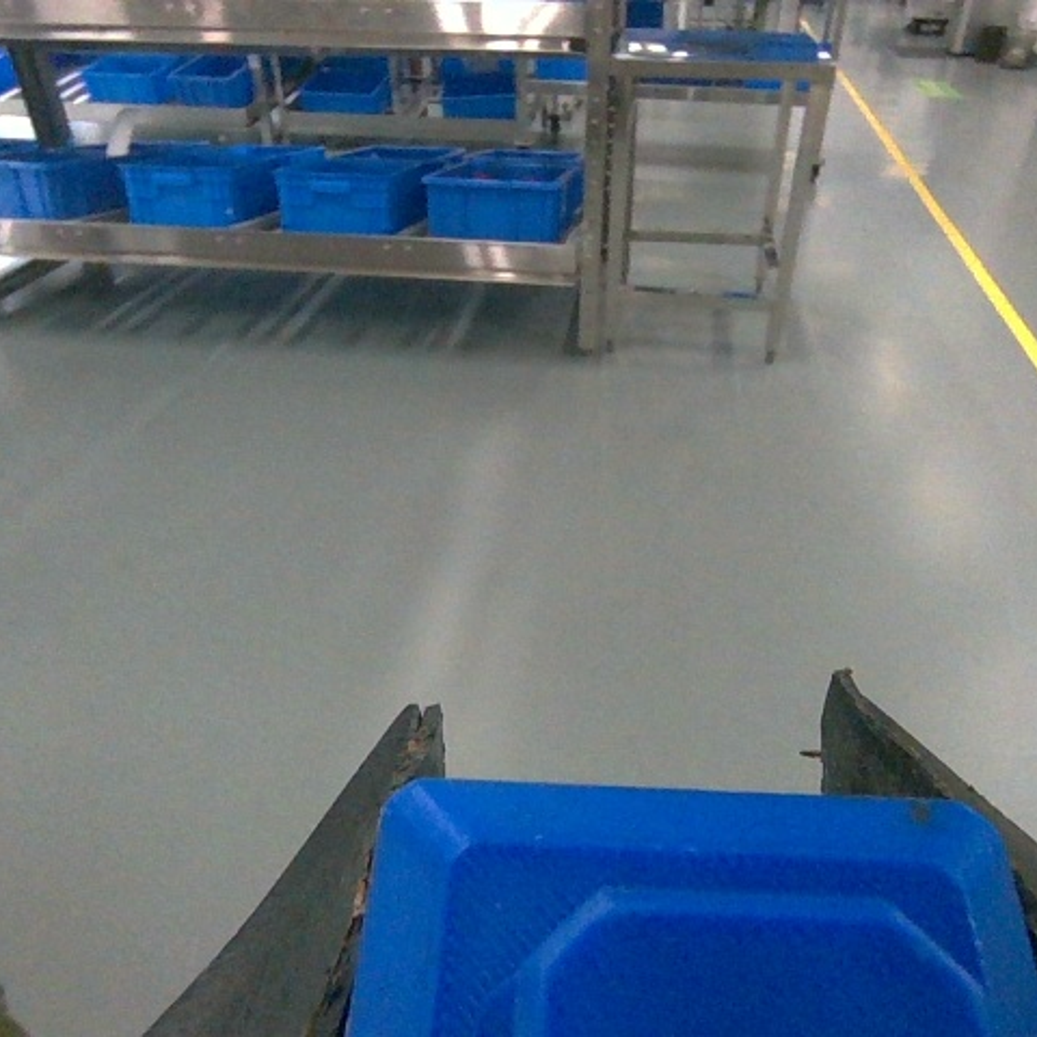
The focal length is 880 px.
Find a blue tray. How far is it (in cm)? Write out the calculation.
Location: (539, 908)
Edge pixels: (368, 908), (1020, 908)
Size in pixels = 1020 − 368 = 652 px
Actual size ≈ 4.7 cm
Depth = focal length × actual size ÷ size in pixels = 880 × 4.7 ÷ 652 = 6.3 cm
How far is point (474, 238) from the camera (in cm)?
225.2
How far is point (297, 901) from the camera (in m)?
0.063
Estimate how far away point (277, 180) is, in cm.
225.8
